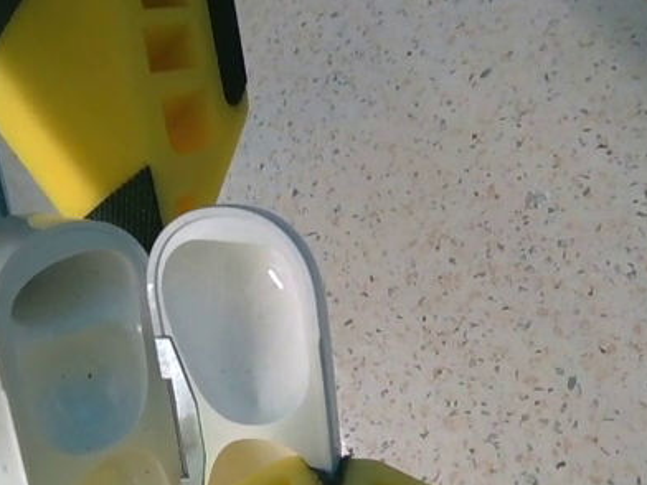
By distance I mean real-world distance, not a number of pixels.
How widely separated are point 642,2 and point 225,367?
0.799ft

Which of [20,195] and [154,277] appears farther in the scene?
[20,195]

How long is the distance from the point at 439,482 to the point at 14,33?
213 millimetres

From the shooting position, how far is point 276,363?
86 mm

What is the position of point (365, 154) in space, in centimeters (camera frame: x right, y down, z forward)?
(2.0, -4.1, 30.5)

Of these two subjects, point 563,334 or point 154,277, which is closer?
point 154,277

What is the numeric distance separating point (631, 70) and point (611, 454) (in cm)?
14.6

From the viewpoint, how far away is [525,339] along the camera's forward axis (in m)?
0.246

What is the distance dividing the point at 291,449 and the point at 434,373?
18.3 centimetres

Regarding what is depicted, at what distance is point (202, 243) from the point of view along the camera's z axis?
0.289ft

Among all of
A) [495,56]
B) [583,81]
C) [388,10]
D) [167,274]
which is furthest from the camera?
[388,10]

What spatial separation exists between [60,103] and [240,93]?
0.101 feet

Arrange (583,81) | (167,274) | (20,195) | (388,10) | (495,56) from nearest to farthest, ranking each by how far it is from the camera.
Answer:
(167,274)
(583,81)
(495,56)
(388,10)
(20,195)

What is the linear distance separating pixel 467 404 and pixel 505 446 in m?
0.021

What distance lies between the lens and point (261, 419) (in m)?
0.089

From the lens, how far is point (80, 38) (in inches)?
4.15

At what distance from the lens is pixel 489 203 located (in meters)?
0.268

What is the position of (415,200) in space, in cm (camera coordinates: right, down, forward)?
(4.0, -1.8, 28.5)

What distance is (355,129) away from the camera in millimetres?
312

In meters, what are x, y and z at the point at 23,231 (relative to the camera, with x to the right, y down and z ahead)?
(-0.043, -0.002, 0.093)

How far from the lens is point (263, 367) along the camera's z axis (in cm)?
8.8

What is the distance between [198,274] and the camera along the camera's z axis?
0.090 m

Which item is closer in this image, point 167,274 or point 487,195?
point 167,274
